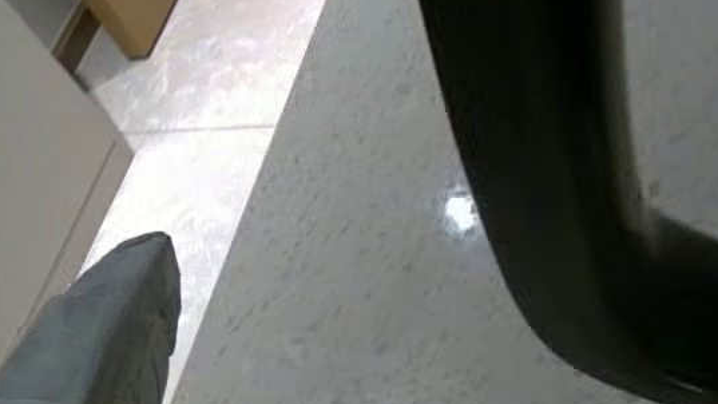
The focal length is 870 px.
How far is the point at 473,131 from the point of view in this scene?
102 mm

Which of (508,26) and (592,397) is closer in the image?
(508,26)

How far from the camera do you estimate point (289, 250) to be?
303 mm

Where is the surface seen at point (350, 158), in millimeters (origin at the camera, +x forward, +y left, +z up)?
(321, 3, 15)

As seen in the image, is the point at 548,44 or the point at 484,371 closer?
the point at 548,44

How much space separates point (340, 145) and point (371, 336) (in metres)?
0.086

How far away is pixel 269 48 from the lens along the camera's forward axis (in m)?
1.902

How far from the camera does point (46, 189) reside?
1.608 m

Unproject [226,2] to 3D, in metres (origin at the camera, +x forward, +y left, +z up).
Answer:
(2.071, 0.299, 0.450)

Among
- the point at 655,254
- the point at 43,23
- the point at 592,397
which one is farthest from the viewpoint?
the point at 43,23

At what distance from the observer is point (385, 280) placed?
0.281 meters

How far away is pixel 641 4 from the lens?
318mm

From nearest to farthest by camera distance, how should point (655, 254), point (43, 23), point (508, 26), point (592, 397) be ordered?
point (508, 26)
point (655, 254)
point (592, 397)
point (43, 23)

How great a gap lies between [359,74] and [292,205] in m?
0.064

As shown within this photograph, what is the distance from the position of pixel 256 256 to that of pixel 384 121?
0.070 metres

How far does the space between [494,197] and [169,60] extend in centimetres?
196.3

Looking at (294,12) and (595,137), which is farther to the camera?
(294,12)

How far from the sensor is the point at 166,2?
2.096 m

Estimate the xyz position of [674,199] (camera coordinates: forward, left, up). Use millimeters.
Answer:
(263, -96, 1)

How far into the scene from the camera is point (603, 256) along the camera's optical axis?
11.6 cm

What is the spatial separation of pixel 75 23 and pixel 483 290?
1.908 metres

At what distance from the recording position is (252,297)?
0.296 meters

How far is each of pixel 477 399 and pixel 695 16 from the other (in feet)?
0.522
